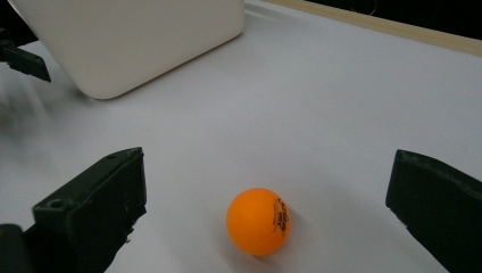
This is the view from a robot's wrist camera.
**Question:** Estimate the orange ping-pong ball's real width, not how big it looks in the image.
a) 1.5 inches
b) 2.6 inches
**Answer:** a

